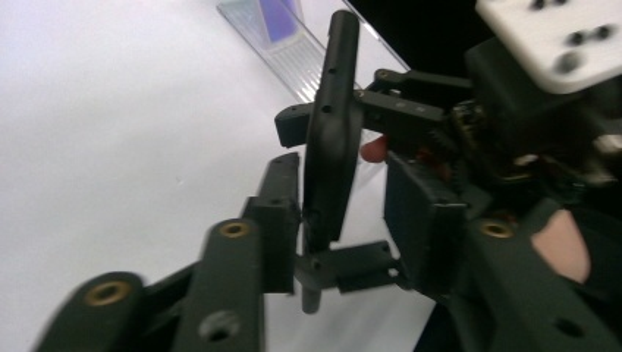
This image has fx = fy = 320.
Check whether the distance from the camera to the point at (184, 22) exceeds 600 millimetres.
nope

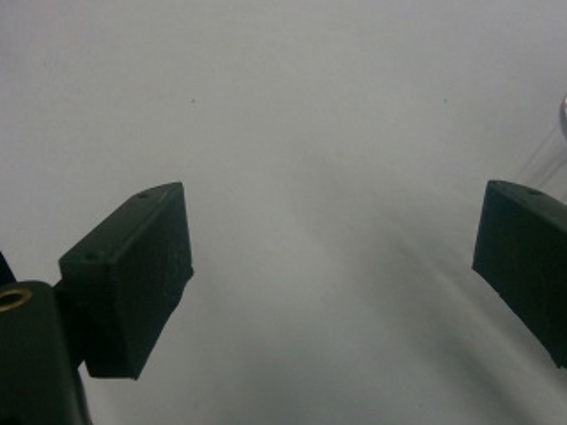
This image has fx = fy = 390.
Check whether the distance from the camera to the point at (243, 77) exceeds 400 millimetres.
nope

